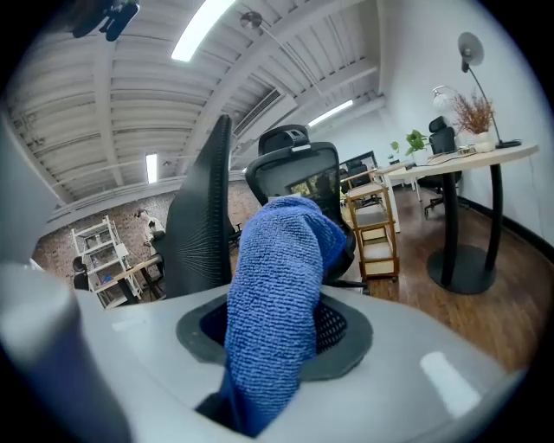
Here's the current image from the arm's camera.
> how much further is point [244, 207] than point [234, 152] from the cam
~1.81 meters.
> Nearer to camera: the cloth seen at [274, 285], or point [183, 143]?
The cloth seen at [274, 285].
> Does point [237, 103] appear deeper in the image than point [209, 230]?
Yes.
> Does point [181, 124] lie farther from the camera than point [271, 189]?
Yes.
